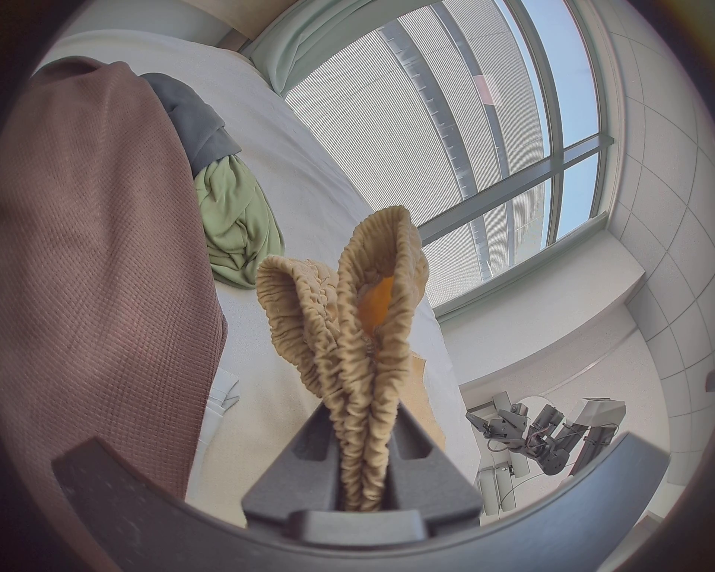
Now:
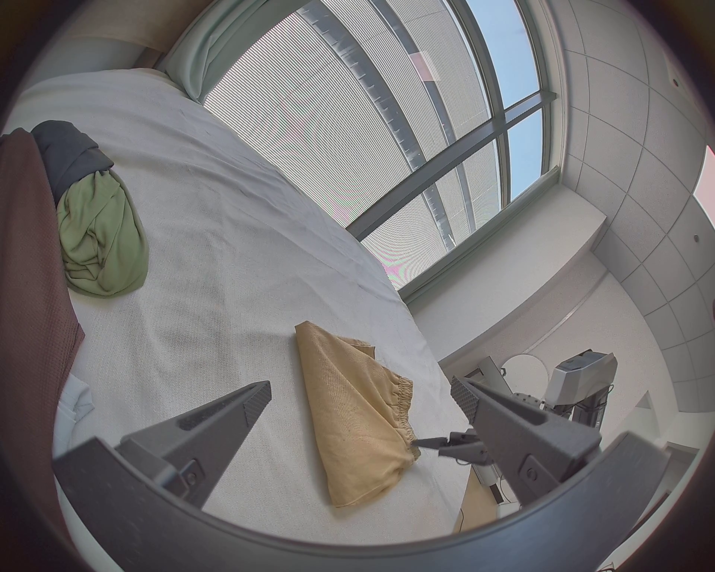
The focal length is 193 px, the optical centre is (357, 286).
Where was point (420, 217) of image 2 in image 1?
[462, 240]
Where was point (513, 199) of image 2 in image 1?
[559, 238]
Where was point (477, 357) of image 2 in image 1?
[493, 390]
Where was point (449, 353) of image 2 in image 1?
[468, 381]
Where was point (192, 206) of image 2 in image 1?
[301, 209]
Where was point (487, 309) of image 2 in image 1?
[513, 344]
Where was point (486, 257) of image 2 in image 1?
[522, 292]
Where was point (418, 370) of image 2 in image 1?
[447, 389]
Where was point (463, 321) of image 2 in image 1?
[488, 352]
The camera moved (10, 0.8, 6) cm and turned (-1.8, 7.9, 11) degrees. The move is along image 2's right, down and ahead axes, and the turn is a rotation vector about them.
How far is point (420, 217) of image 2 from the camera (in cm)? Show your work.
Match in image 1: (462, 240)
Lens distortion: too large to triangulate
Estimated depth ≈ 156.5 cm
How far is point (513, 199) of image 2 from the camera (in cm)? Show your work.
Match in image 1: (559, 238)
Lens distortion: too large to triangulate
Estimated depth ≈ 178.6 cm
